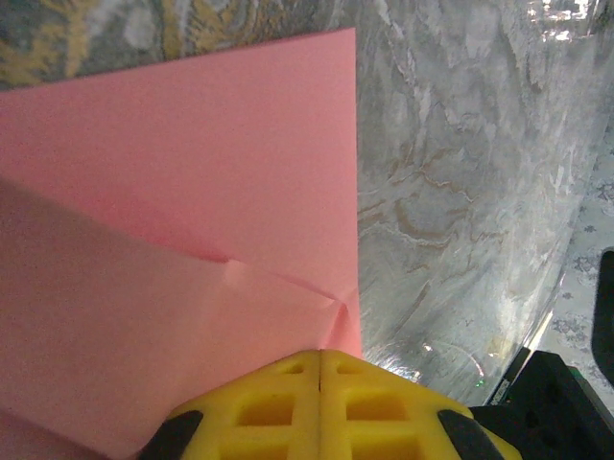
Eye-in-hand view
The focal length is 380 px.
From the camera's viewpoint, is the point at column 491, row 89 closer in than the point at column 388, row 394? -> No.
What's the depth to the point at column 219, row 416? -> 62 mm or so.
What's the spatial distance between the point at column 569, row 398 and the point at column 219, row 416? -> Approximately 115 mm.
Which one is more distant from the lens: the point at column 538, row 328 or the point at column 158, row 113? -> I think the point at column 538, row 328.
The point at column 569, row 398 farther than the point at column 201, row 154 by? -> 63 mm more distance.
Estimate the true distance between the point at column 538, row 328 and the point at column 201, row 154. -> Looks like 597 mm.
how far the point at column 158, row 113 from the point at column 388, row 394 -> About 61 mm apart.
